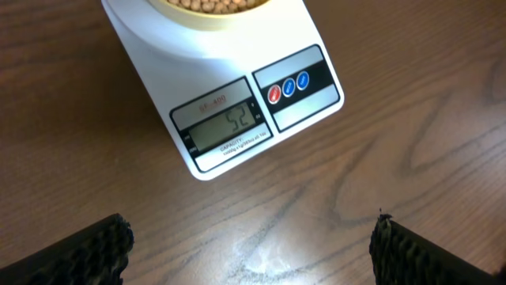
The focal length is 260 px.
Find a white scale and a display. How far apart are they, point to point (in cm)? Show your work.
White scale: at (241, 83), depth ≈ 20.7 cm
Display: at (218, 129), depth ≈ 20.4 cm
Gap across the image ≈ 4.1 cm
Depth gap = 20.7 − 20.4 = 0.3 cm
Distance = √(gap across the image² + depth gap²) = √(4.1² + 0.3²) = 4.1 cm
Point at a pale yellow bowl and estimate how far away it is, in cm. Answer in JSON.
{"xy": [199, 20], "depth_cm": 15.6}
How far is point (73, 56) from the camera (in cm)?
20.1
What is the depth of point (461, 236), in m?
0.272
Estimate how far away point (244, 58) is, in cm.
20.7
